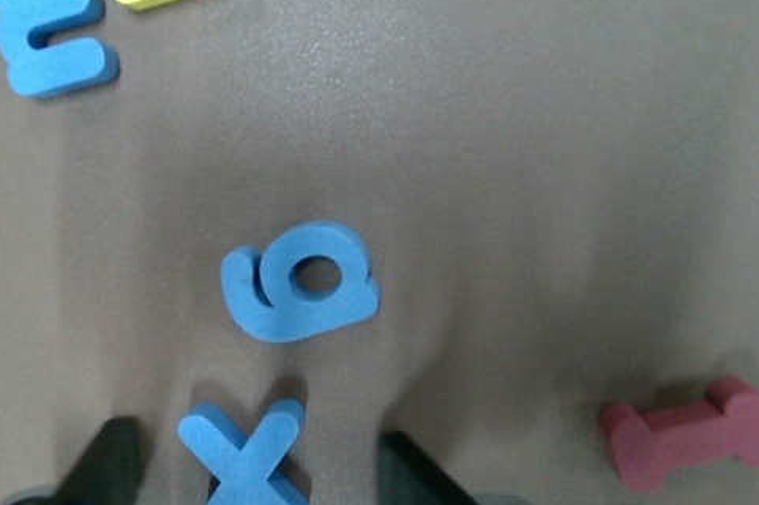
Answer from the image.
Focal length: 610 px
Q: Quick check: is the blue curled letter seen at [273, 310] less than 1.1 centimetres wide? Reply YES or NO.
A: NO
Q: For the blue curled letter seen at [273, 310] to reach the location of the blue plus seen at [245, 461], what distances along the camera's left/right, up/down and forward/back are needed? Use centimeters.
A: 0.7 centimetres to the left, 3.6 centimetres down, 0.5 centimetres forward
